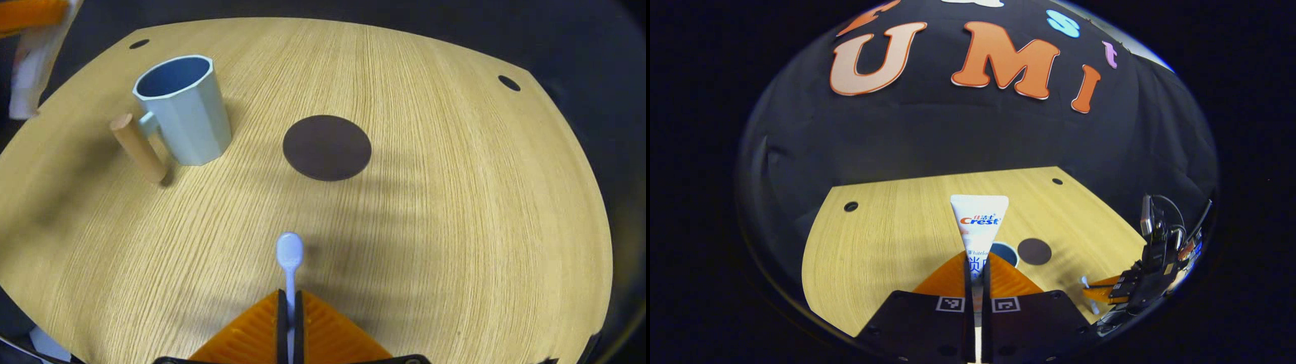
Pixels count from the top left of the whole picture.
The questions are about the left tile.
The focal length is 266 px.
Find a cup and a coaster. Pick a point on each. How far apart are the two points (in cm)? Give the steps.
Cup: at (180, 108), depth ~ 18.7 cm
Coaster: at (326, 147), depth ~ 25.5 cm
Offset in the image plane ~ 12.4 cm
Depth offset = 25.5 - 18.7 = 6.8 cm
Distance = sqrt(offset in the image plane**2 + depth offset**2) = sqrt(12.4**2 + 6.8**2) = 14.1 cm
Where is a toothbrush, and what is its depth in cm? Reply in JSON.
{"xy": [290, 255], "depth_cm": 13.7}
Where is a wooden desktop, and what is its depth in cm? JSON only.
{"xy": [457, 208], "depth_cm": 20.8}
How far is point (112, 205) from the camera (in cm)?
23.0
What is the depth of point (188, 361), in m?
0.066
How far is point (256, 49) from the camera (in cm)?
39.6
